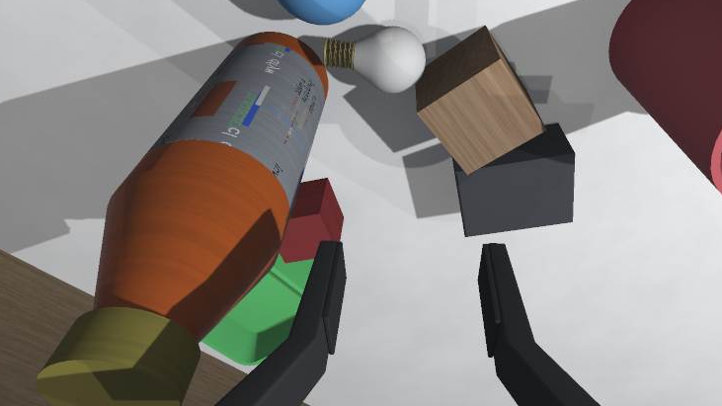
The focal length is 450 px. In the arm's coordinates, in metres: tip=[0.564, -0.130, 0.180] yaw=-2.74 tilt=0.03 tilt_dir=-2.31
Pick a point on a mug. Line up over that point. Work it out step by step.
Mug: pixel (715, 72)
Spot straight below the gripper: (408, 85)
Error right in the picture: about 0.104 m
Error up in the picture: about 0.029 m
Picture right, in the arm's axes = (cos(yaw), sin(yaw)) = (cos(-2.74), sin(-2.74)) = (-0.920, -0.391)
Picture up, in the arm's axes = (-sin(yaw), cos(yaw)) = (0.391, -0.920)
Move = error right * picture right + error up * picture up = 0.104 * (-0.920, -0.391) + 0.029 * (0.391, -0.920) = (-0.084, -0.067) m
Target = tip + move = (0.564, -0.130) + (-0.084, -0.067) = (0.480, -0.197) m
Distance to move = sqrt((-0.084)^2 + (-0.067)^2) = 0.107 m
Lined up before the move (within 0.02 m)? 0.107 >= 0.02, so no
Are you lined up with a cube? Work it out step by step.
Cube: pixel (476, 102)
Spot straight below the gripper: (408, 85)
Error right in the picture: about 0.030 m
Error up in the picture: about -0.001 m
Picture right, in the arm's axes = (cos(yaw), sin(yaw)) = (cos(-2.74), sin(-2.74)) = (-0.920, -0.391)
Picture up, in the arm's axes = (-sin(yaw), cos(yaw)) = (0.391, -0.920)
Move = error right * picture right + error up * picture up = 0.030 * (-0.920, -0.391) + (-0.001) * (0.391, -0.920) = (-0.028, -0.011) m
Target = tip + move = (0.564, -0.130) + (-0.028, -0.011) = (0.536, -0.141) m
Distance to move = sqrt((-0.028)^2 + (-0.011)^2) = 0.030 m
Lined up (within 0.02 m)? 0.030 >= 0.02, so no
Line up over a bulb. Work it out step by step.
Bulb: pixel (380, 58)
Spot straight below the gripper: (408, 85)
Error right in the picture: about -0.013 m
Error up in the picture: about 0.013 m
Picture right, in the arm's axes = (cos(yaw), sin(yaw)) = (cos(-2.74), sin(-2.74)) = (-0.920, -0.391)
Picture up, in the arm's axes = (-sin(yaw), cos(yaw)) = (0.391, -0.920)
Move = error right * picture right + error up * picture up = -0.013 * (-0.920, -0.391) + 0.013 * (0.391, -0.920) = (0.017, -0.007) m
Target = tip + move = (0.564, -0.130) + (0.017, -0.007) = (0.581, -0.137) m
Distance to move = sqrt(0.017^2 + (-0.007)^2) = 0.018 m
Lined up before the move (within 0.02 m)? 0.018 < 0.02, so yes
